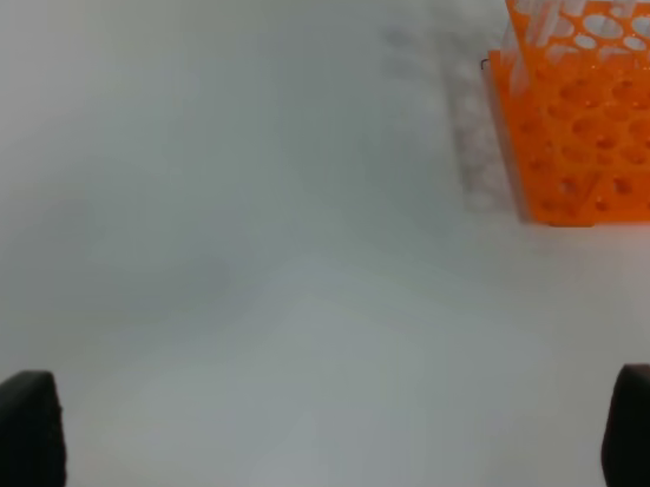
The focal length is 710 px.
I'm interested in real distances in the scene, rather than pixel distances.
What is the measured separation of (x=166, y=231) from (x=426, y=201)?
0.177 m

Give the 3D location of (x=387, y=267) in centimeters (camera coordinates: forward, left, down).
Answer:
(45.5, -4.0, 1.5)

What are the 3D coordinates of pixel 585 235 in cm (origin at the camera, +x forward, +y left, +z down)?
(48.8, -17.6, -0.6)

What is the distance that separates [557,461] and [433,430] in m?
0.067

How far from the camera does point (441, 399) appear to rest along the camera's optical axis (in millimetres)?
401

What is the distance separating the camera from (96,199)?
46.8cm

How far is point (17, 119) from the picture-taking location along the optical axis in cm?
50.7

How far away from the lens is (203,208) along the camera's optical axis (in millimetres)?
472

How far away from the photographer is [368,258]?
0.458m

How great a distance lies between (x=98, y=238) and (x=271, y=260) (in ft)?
0.357

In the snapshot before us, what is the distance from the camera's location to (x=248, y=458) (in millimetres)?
369

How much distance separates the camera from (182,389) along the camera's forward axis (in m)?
0.389

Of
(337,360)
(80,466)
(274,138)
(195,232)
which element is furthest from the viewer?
(274,138)

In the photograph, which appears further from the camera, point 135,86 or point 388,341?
point 135,86

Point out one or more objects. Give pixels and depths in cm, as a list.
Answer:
- rack (595, 133): 47.5 cm

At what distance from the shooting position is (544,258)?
47.1 centimetres

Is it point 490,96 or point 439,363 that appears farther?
point 490,96

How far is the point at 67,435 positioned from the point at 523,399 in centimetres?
24.6
